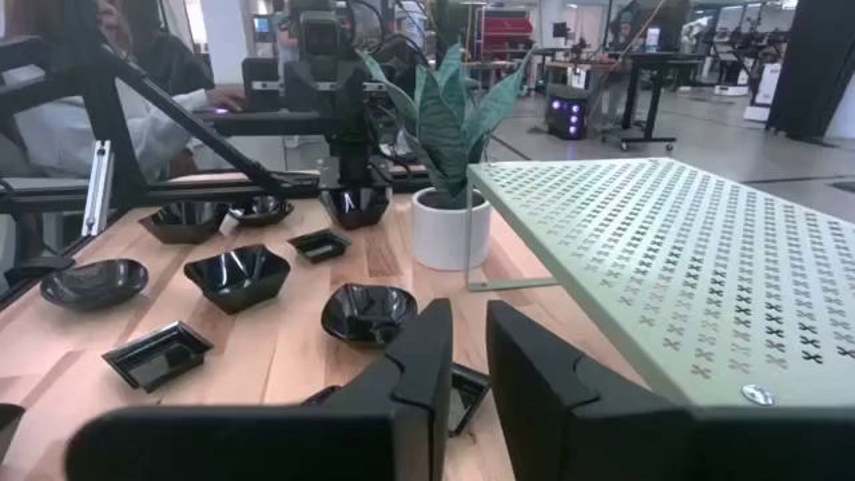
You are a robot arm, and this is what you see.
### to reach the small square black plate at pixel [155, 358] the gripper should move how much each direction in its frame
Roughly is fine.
left: 9 inches, down: 6 inches and forward: 8 inches

